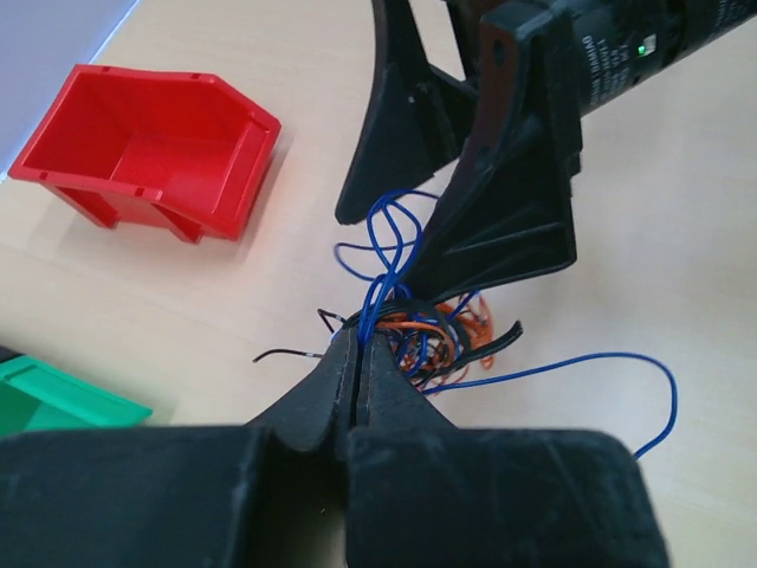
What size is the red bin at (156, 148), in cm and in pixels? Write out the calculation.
Actual size ≈ 18.7 cm
Opposite edges: (49, 110), (258, 188)
Apparent size = sqrt((258 - 49)^2 + (188 - 110)^2) = 223 px
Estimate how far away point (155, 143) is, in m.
0.454
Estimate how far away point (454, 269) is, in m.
0.187
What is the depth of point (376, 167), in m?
0.238
